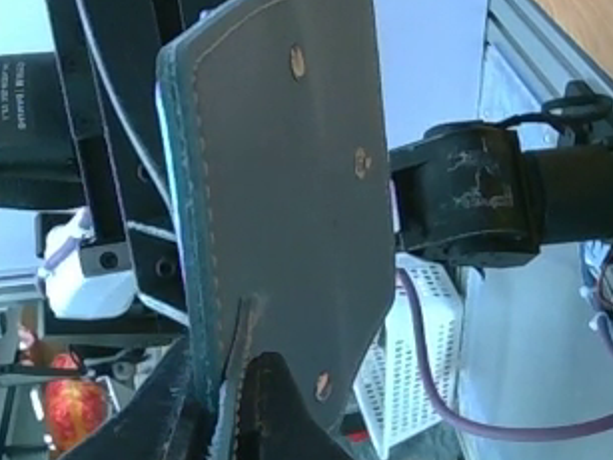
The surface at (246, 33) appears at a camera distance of 139 millimetres.
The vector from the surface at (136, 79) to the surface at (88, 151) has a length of 40 millimetres.
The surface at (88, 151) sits 274 millimetres from the camera.
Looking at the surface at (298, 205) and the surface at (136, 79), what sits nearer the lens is the surface at (298, 205).
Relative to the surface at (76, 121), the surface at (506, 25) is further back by 507 millimetres.
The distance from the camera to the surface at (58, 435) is 4674 millimetres.
